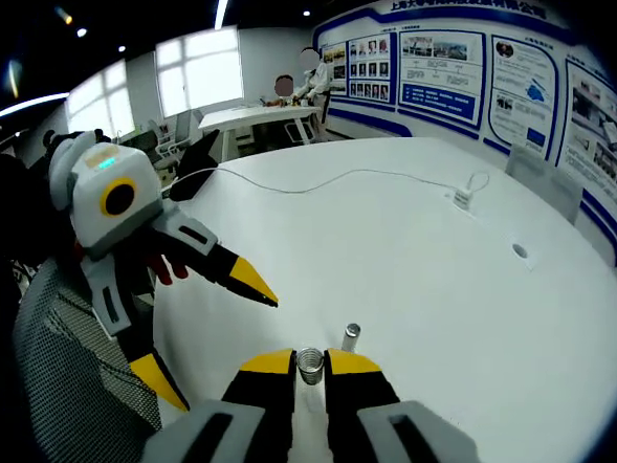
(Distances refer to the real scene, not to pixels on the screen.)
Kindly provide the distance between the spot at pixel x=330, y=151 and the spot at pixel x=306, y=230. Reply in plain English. That's roughly 42.4 cm.
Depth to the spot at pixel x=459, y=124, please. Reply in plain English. That's 169.4 cm.
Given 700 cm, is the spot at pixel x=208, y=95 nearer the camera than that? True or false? true
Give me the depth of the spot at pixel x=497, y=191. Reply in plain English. 48.5 cm or so.
